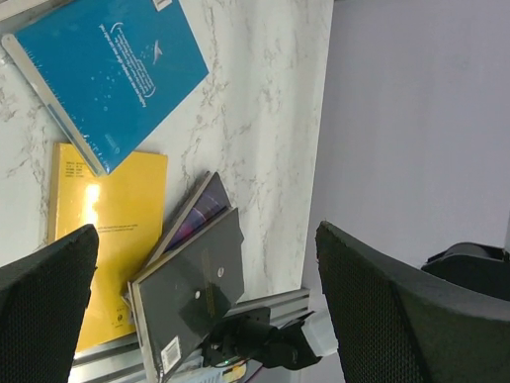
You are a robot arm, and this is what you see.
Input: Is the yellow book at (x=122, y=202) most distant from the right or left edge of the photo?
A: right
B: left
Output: A
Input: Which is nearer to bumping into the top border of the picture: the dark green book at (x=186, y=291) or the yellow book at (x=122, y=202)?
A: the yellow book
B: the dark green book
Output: A
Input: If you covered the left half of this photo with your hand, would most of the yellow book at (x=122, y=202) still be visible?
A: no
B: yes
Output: A
